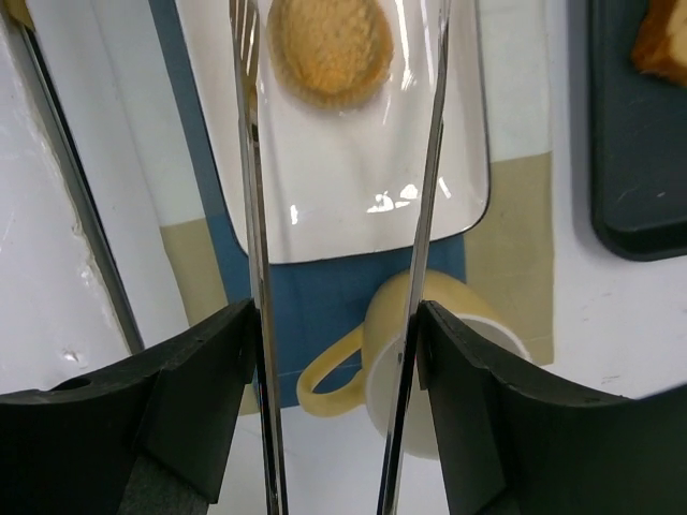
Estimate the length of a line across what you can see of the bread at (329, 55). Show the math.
True size ≈ 6.1 cm
Edges: (272, 55), (392, 55)
Size in the image = 392 - 272 = 120 px
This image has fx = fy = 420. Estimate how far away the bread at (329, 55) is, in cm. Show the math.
Depth = focal length * true size / size in the image = 420 * 6.1 / 120 = 21.4 cm
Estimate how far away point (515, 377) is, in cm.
8.0
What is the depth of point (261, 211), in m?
0.248
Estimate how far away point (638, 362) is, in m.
0.315
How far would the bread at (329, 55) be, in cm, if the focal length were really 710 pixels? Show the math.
Depth = focal length * true size / size in the image = 710 * 6.1 / 120 = 36.1 cm
